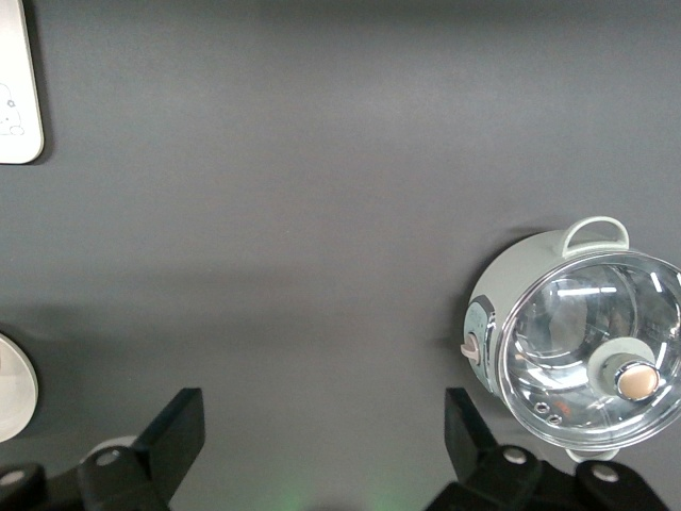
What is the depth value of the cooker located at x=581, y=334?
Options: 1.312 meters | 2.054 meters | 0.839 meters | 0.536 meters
0.536 meters
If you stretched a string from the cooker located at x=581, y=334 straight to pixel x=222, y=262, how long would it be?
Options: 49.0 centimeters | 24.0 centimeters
49.0 centimeters
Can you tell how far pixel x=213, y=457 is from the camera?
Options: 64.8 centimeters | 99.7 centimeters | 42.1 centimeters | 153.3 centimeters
64.8 centimeters
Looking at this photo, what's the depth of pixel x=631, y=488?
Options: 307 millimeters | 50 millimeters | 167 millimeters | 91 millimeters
91 millimeters
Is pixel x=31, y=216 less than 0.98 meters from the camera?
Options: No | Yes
Yes
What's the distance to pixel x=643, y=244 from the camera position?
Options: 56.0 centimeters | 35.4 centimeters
56.0 centimeters
